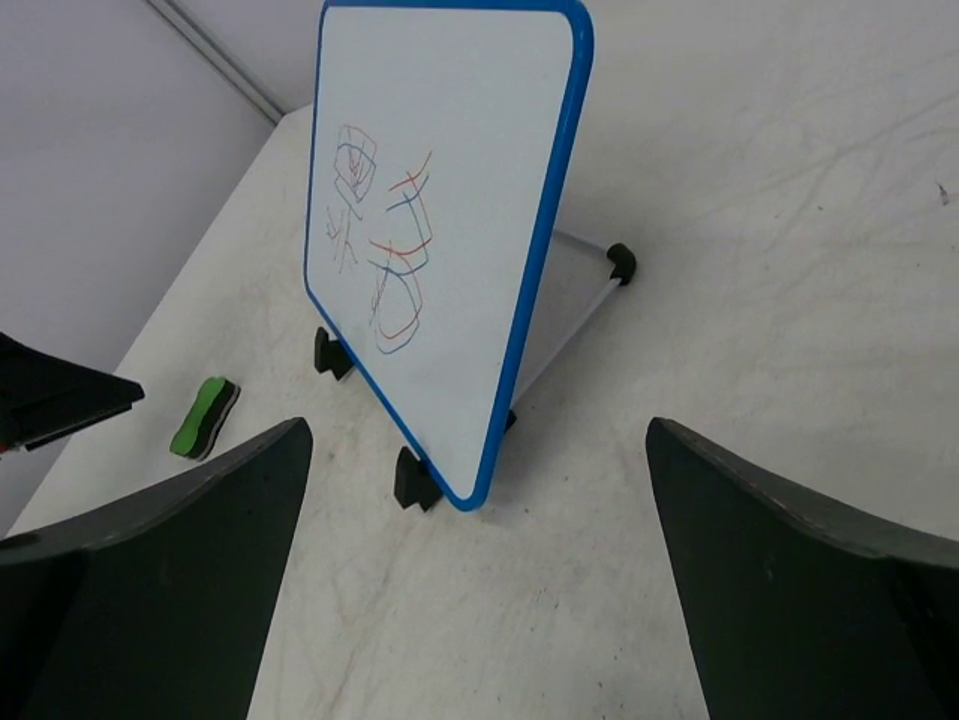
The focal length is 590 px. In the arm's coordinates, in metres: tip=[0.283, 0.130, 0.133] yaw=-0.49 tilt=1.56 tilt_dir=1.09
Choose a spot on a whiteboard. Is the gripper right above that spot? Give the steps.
Whiteboard: at (447, 105)
Spot straight below the gripper: (655, 575)
Gap right in the image ≈ -0.011 m
Gap up in the image ≈ 0.170 m
Image right, in the arm's axes = (cos(yaw), sin(yaw)) = (cos(-0.49), sin(-0.49)) = (0.882, -0.471)
Image up, in the arm's axes = (-sin(yaw), cos(yaw)) = (0.471, 0.882)
Move = gap right × image right + gap up × image up = -0.011 × (0.882, -0.471) + 0.170 × (0.471, 0.882) = (0.070, 0.155) m
Target = tip + move = (0.283, 0.130) + (0.070, 0.155) = (0.353, 0.285) m
Length of the move = √(0.070² + 0.155²) = 0.170 m
Lined up (within 0.02 m)? 0.170 ≥ 0.02, so no
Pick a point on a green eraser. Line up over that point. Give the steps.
Green eraser: at (195, 438)
Spot straight below the gripper: (655, 575)
Gap right in the image ≈ -0.350 m
Gap up in the image ≈ 0.172 m
Image right, in the arm's axes = (cos(yaw), sin(yaw)) = (cos(-0.49), sin(-0.49)) = (0.882, -0.471)
Image up, in the arm's axes = (-sin(yaw), cos(yaw)) = (0.471, 0.882)
Move = gap right × image right + gap up × image up = -0.350 × (0.882, -0.471) + 0.172 × (0.471, 0.882) = (-0.228, 0.317) m
Target = tip + move = (0.283, 0.130) + (-0.228, 0.317) = (0.055, 0.447) m
Length of the move = √((-0.228)² + 0.317²) = 0.390 m
Lined up before the move (within 0.02 m)? 0.390 ≥ 0.02, so no
